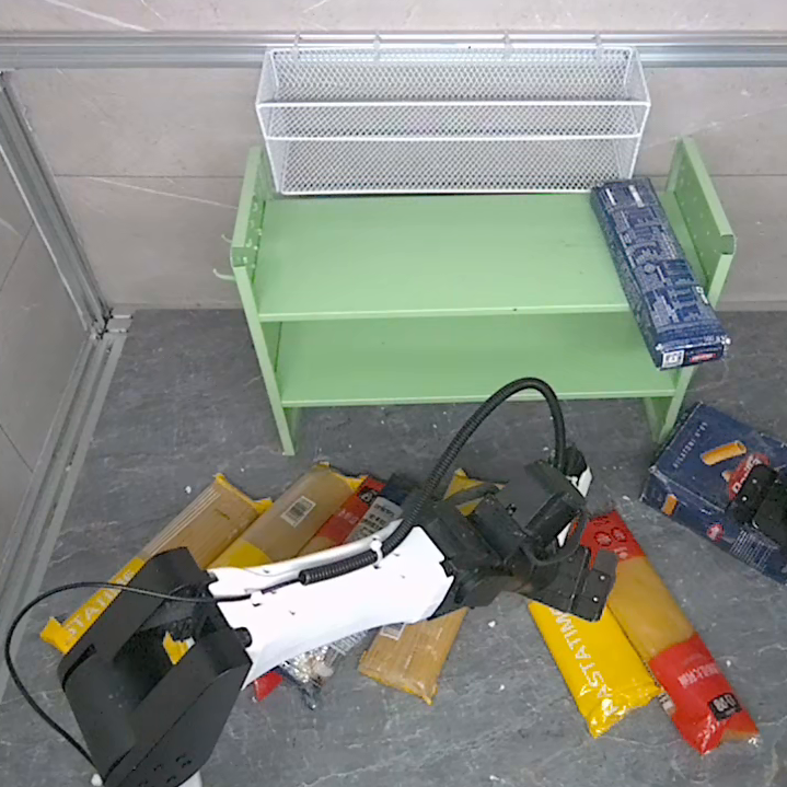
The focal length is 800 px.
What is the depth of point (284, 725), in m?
0.844
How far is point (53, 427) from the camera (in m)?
1.157
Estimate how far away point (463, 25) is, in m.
0.921
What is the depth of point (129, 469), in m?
1.054
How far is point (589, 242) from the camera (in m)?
0.928
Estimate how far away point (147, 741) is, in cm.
44.4
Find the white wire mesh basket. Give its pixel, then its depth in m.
(442, 129), 1.019 m
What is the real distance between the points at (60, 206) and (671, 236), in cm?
81.6
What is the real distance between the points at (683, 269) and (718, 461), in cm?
28.1
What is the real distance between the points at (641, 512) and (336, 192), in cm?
54.8
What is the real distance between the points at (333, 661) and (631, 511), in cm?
40.8
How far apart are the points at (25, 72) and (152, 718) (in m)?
0.838
